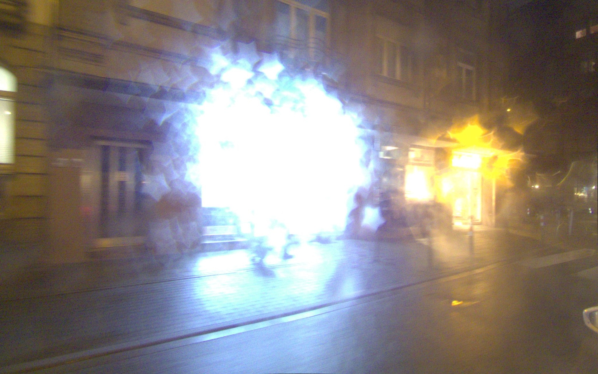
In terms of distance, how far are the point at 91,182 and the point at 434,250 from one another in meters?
7.62

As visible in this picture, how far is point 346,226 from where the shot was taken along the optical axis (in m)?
9.35

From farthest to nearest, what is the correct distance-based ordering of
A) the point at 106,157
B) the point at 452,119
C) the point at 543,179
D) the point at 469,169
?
the point at 543,179 → the point at 469,169 → the point at 452,119 → the point at 106,157

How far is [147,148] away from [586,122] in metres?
36.4

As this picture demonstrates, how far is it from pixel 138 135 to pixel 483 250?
8203 millimetres

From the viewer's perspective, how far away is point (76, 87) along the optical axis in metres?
5.33

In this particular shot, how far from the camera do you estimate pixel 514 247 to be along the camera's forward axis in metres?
8.02

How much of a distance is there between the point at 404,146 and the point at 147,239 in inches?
322

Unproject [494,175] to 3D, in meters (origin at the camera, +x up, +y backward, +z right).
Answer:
(0.56, -13.20, 8.30)

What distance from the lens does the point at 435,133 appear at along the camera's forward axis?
9621mm

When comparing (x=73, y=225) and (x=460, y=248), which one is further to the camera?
(x=460, y=248)

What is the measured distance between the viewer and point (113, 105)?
619cm

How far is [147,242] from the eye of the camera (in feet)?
22.1

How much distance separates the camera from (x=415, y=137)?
9765 mm

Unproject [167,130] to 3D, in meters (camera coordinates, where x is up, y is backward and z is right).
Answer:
(1.23, -6.72, -2.93)

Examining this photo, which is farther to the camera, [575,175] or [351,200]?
[575,175]

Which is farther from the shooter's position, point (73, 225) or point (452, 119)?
point (452, 119)

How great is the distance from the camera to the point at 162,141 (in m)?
6.66

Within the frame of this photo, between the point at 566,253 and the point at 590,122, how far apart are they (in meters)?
29.1

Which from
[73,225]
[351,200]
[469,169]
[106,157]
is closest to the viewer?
[73,225]

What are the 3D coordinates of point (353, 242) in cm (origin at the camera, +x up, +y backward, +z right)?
(-147, -873, 150)

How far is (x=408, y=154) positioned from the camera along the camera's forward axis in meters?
10.5

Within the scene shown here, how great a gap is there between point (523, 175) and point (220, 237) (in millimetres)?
29847
